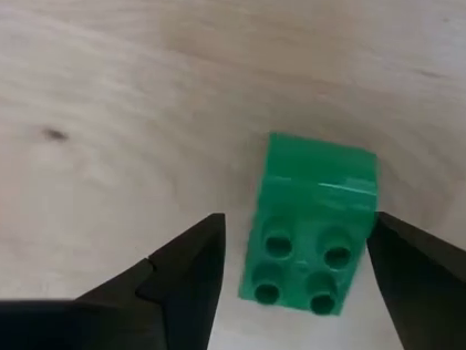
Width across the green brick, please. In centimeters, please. 3.0cm
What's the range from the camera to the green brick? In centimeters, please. Roughly 9.3cm.
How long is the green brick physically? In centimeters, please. About 4.9cm.
